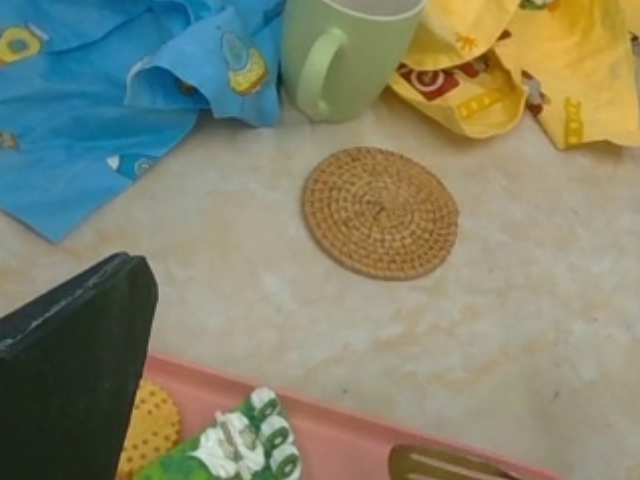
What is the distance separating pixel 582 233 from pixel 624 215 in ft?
0.14

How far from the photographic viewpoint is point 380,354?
18.77 inches

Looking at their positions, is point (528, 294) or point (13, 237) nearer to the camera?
point (13, 237)

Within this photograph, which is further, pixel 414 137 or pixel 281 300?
pixel 414 137

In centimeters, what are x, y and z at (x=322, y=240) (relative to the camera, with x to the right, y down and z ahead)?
(0.2, -0.1, 50.8)

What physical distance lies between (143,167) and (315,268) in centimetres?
11.5

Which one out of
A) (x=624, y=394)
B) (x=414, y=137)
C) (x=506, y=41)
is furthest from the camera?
(x=506, y=41)

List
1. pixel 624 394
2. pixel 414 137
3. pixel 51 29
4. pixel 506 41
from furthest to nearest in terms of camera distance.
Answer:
pixel 506 41 → pixel 414 137 → pixel 51 29 → pixel 624 394

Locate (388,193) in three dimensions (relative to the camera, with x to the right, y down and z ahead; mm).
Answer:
(43, -29, 540)

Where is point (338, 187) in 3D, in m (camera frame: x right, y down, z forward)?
(0.012, -0.033, 0.534)

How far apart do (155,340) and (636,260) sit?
31.2 centimetres

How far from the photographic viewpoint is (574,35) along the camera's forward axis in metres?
0.67

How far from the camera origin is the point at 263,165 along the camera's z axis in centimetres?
53.7

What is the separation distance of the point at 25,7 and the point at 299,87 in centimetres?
18.3

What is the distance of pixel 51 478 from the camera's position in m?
0.11

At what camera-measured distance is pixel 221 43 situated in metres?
0.51

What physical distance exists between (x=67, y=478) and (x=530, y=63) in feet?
1.92

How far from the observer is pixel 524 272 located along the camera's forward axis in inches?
21.01

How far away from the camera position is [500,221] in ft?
1.82

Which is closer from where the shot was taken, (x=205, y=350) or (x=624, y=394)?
(x=205, y=350)

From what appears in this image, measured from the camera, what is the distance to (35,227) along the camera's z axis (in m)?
0.47

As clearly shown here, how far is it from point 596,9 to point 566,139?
5.57 inches

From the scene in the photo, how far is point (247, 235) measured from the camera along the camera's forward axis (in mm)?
503
